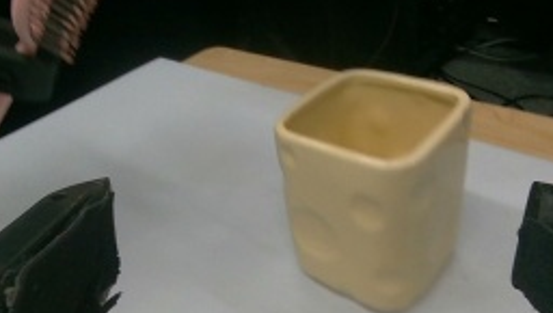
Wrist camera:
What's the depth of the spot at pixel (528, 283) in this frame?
around 8.9cm
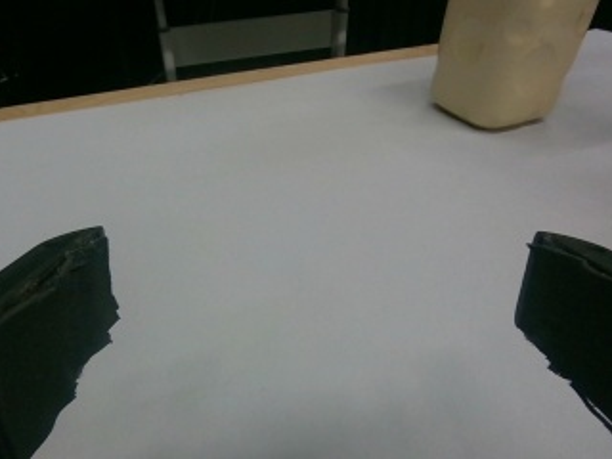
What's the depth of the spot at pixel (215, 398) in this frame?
around 16.1cm
